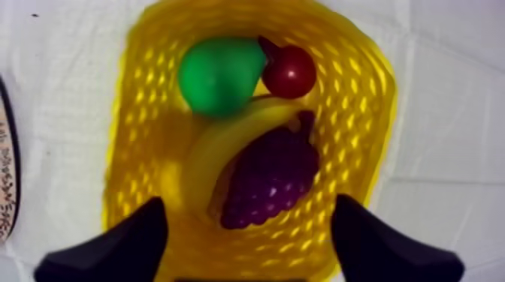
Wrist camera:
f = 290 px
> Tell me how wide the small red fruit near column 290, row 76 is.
approx. 4.0 cm
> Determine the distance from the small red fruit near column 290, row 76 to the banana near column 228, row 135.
approx. 6.9 cm
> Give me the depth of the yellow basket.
approx. 23.9 cm
